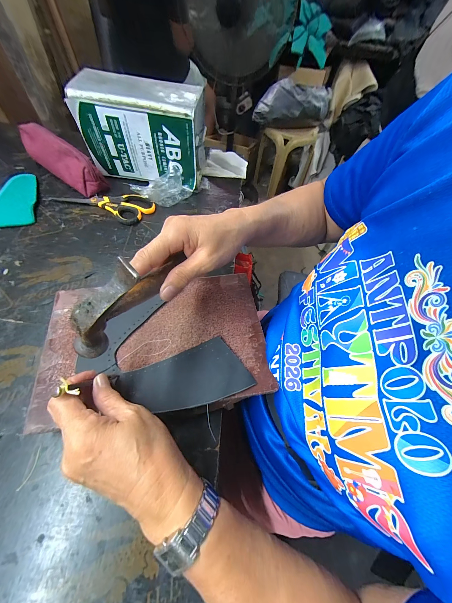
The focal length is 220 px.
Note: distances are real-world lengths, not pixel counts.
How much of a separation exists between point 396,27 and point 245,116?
828 mm

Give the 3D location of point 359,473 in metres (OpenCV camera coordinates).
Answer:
(0.095, 0.121, 0.159)

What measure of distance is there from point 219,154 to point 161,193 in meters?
0.25

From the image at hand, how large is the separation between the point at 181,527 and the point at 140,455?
0.191 feet

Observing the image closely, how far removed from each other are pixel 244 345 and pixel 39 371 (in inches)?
9.65

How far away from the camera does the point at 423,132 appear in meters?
0.17

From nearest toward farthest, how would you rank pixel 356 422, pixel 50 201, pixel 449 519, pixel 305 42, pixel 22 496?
pixel 449 519
pixel 356 422
pixel 22 496
pixel 50 201
pixel 305 42

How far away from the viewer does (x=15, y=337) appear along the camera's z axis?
319 mm

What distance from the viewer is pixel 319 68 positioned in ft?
3.93

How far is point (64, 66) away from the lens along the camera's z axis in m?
1.80

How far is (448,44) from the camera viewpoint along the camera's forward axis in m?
0.72

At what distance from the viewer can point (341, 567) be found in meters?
0.36

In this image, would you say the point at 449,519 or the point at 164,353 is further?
the point at 164,353

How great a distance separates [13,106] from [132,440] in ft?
5.98

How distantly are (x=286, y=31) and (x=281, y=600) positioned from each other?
1.83 m

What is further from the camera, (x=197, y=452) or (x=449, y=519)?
(x=197, y=452)

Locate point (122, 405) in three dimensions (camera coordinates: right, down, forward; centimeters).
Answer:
(-9.3, 9.4, 20.4)

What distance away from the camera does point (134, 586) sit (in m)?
0.21

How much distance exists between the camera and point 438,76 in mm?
764

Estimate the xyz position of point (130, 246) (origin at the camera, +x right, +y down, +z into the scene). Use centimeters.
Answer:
(-17.8, -10.2, 42.0)

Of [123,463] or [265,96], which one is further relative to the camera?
[265,96]

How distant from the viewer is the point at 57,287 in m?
0.36

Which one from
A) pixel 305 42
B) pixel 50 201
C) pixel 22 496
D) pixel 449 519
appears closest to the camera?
pixel 449 519
